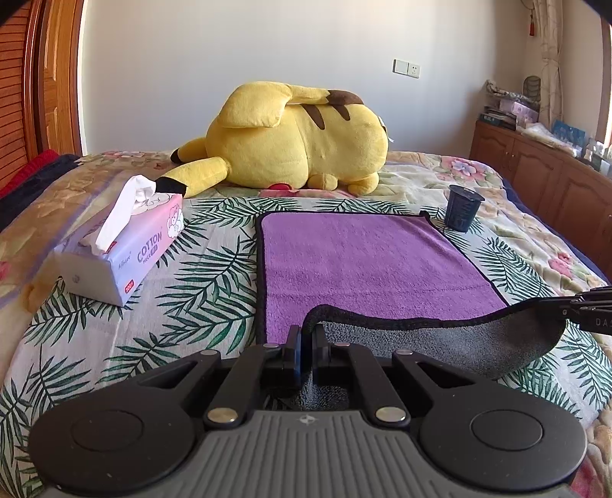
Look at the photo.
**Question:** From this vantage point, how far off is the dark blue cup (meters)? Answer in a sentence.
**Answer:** It's 0.417 m away.

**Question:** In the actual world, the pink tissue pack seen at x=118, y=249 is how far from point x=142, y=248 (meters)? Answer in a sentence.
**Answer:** I'd say 0.036 m.

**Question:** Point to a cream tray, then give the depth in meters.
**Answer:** I'd need a view that shows the cream tray, and this one doesn't.

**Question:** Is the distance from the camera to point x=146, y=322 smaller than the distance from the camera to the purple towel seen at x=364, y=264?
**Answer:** Yes.

